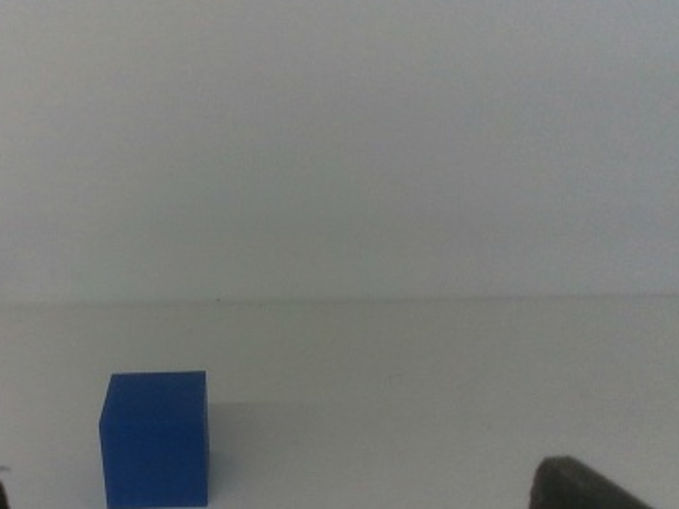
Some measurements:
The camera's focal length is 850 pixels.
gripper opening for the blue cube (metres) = 0.050
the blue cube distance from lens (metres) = 0.414
